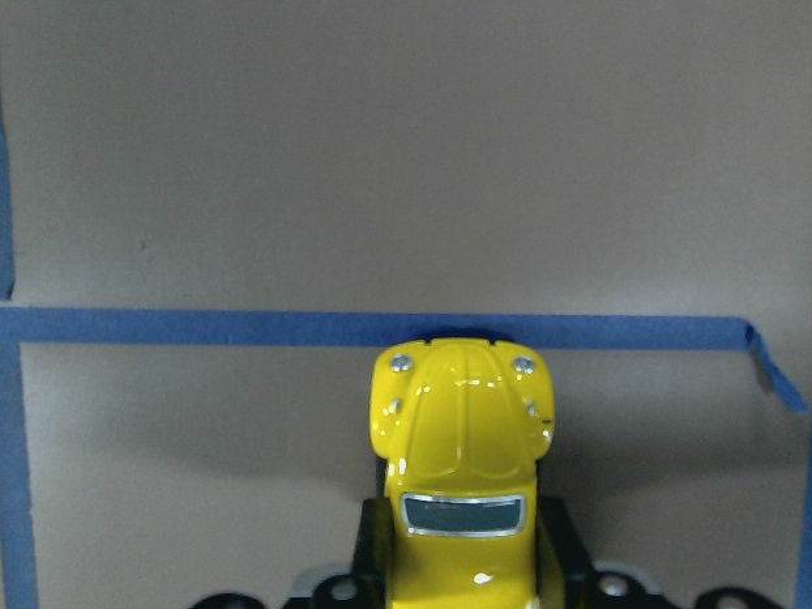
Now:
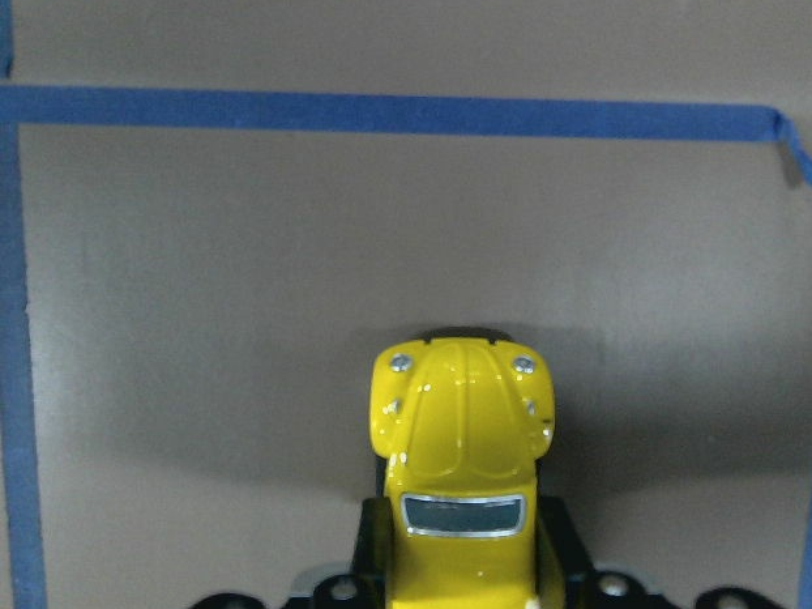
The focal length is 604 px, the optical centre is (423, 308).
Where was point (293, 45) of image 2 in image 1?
[283, 268]
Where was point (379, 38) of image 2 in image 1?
[366, 261]
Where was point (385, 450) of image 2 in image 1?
moved
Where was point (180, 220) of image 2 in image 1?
[177, 431]
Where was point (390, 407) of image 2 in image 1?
moved
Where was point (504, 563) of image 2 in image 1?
moved
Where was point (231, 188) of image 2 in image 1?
[225, 401]
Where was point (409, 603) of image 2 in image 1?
moved
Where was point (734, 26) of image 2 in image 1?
[708, 244]
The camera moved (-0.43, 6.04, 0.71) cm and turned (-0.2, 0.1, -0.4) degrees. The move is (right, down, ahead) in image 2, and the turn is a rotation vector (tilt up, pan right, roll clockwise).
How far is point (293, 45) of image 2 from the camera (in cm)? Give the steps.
Same point in image 1: (283, 268)
Lens distortion: small
Without the rotation = (283, 268) rotated by (0.2, -0.1, 0.4) degrees = (282, 265)
Disparity in y = 265 − 45 = 220 px
Pixels from centre = 265 − 308 = -43 px
Depth = (focal length × move down − pixels from centre × move ahead) / disparity = (604 × 6.04 − (-43) × 0.71) / 220 = (3648.16 − (-30.53)) / 220 = 3678.69 / 220 = 16.7 cm
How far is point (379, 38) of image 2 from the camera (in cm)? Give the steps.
Same point in image 1: (366, 261)
Lens distortion: small
Without the rotation = (366, 261) rotated by (0.2, -0.1, 0.4) degrees = (365, 258)
Disparity in y = 258 − 38 = 220 px
Pixels from centre = 258 − 308 = -50 px
Depth = (focal length × move down − pixels from centre × move ahead) / disparity = (604 × 6.04 − (-50) × 0.71) / 220 = (3648.16 − (-35.5)) / 220 = 3683.66 / 220 = 16.7 cm
